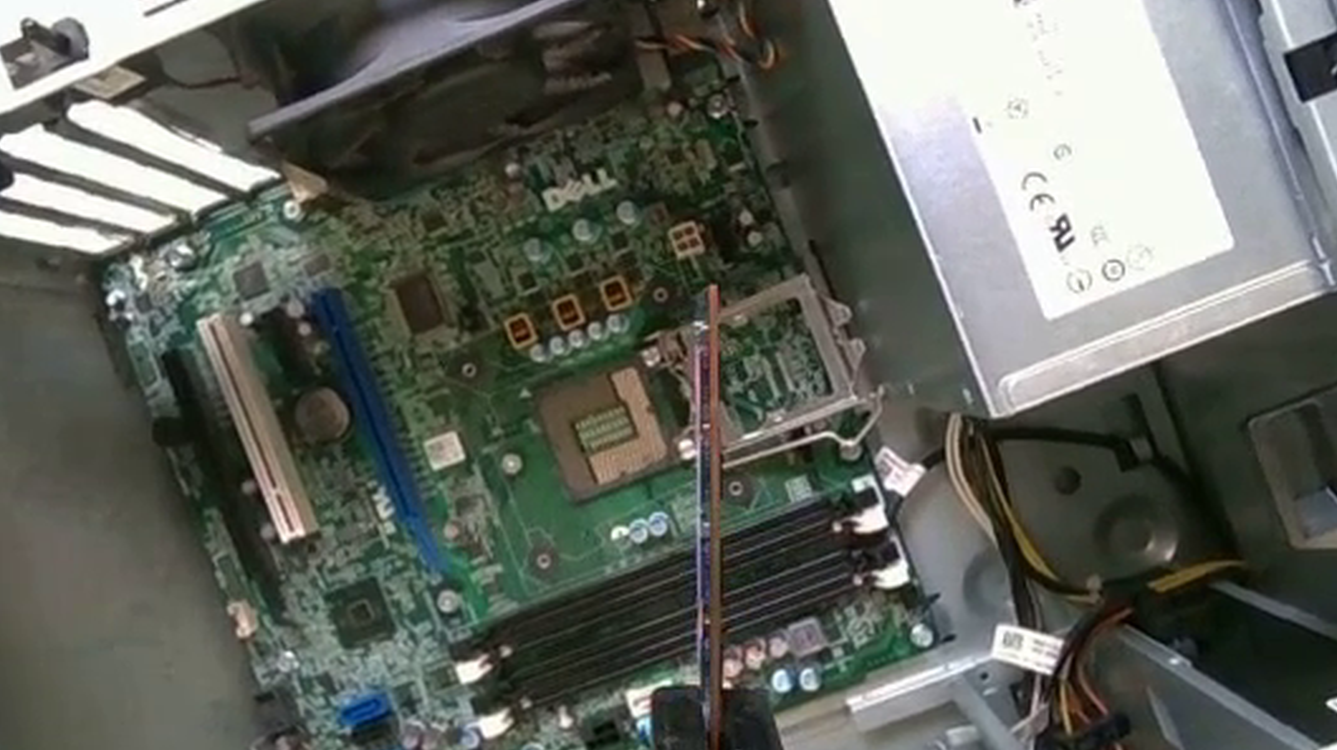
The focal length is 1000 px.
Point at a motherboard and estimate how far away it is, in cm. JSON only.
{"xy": [418, 395], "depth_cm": 36.8}
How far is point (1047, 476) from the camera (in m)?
0.364
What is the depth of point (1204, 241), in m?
0.211
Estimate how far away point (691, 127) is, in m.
0.357
